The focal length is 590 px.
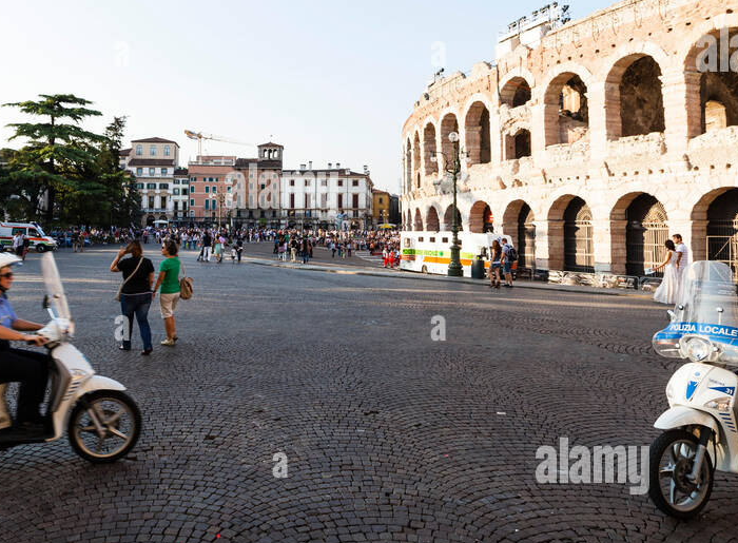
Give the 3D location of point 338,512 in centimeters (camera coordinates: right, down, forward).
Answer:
(-23, 157, 393)

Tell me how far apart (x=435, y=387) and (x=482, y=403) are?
0.71 metres

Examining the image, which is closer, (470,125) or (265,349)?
(265,349)

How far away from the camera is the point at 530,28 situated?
93.3 ft

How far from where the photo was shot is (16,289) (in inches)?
585

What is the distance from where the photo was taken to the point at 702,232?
2236cm

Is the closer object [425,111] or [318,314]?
[318,314]

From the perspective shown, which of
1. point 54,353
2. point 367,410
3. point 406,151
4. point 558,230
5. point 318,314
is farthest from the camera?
point 406,151

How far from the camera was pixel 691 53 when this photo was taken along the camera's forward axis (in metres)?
22.0

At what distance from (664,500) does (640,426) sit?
2.09 metres

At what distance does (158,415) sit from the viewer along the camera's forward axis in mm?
5642

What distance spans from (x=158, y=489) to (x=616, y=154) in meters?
23.7

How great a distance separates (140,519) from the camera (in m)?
3.62

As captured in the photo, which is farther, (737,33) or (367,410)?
(737,33)

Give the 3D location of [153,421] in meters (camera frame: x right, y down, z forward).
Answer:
(-2.10, 1.44, 5.48)

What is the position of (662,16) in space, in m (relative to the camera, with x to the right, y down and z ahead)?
(10.40, -9.30, 22.62)

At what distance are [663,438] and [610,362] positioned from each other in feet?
16.8

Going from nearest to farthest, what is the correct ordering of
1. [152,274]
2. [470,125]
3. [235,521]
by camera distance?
1. [235,521]
2. [152,274]
3. [470,125]

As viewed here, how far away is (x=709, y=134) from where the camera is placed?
2166cm

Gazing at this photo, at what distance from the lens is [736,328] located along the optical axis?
4.73 m

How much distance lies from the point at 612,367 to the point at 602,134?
18135 mm

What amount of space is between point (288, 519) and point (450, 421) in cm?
254

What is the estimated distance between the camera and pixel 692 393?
4.49 m
